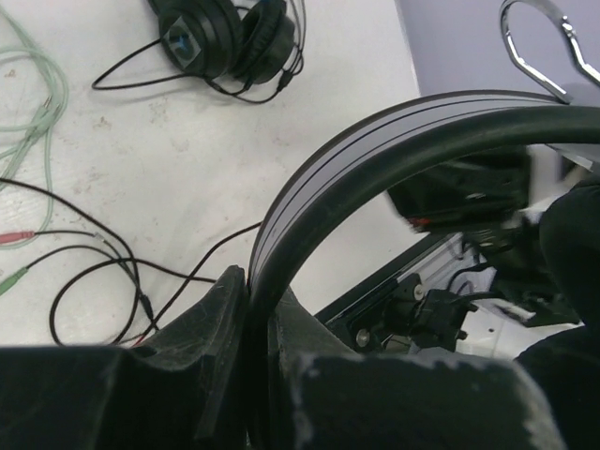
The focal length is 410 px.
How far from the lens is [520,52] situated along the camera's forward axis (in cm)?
70.5

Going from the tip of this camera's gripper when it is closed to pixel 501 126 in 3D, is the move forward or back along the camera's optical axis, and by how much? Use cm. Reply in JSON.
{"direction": "back", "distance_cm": 5.9}

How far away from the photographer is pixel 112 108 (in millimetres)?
447

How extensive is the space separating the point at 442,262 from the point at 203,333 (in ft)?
2.703

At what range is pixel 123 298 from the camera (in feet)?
1.482

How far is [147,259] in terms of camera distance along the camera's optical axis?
470 mm

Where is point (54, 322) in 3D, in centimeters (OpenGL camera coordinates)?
(-25.9, -10.3, -40.8)

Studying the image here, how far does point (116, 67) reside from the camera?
44.9 centimetres

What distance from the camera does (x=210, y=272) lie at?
521 millimetres

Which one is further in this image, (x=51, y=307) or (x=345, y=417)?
(x=51, y=307)

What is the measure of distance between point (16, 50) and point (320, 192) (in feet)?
1.372

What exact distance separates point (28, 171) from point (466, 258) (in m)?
0.825

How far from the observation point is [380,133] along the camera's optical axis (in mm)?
111

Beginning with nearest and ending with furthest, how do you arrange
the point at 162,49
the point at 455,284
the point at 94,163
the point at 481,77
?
the point at 94,163 < the point at 162,49 < the point at 481,77 < the point at 455,284

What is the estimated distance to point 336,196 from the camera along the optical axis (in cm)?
9.3

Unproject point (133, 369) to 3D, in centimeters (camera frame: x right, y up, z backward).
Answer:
(-1.5, -1.3, -3.6)

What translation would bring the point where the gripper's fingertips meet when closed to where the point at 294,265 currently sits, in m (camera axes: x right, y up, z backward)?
(0.014, 0.009, 0.051)

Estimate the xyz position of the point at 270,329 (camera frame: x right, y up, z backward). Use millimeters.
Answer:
(-7, -23, -90)

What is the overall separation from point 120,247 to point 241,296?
39.0 cm

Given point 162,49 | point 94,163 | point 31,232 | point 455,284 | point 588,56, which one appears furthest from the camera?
point 455,284

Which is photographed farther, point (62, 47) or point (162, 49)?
point (162, 49)

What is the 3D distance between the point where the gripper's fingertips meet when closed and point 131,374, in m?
0.113

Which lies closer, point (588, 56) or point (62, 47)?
point (62, 47)

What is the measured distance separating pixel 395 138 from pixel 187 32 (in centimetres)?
40.1

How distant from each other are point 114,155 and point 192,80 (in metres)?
0.141

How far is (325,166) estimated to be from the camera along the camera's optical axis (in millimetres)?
118

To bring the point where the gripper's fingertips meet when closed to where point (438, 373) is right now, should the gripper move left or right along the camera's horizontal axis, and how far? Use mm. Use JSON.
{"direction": "right", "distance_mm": 27}
